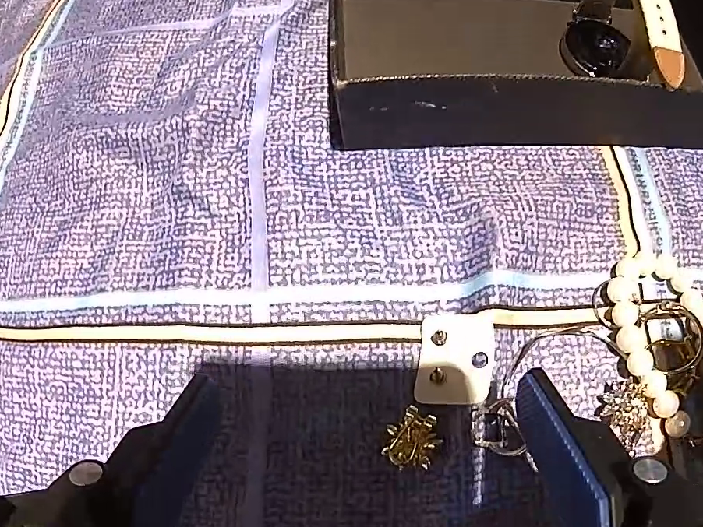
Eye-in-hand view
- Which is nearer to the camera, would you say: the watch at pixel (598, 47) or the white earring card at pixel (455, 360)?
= white earring card
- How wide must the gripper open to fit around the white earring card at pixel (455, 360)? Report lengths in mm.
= 25
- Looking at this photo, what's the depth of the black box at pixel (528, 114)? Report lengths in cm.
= 16.7
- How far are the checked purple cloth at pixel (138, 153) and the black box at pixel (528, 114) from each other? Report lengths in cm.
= 15.9
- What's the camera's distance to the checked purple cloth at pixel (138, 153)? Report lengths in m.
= 0.184
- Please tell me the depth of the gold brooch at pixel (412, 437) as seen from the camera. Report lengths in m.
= 0.139
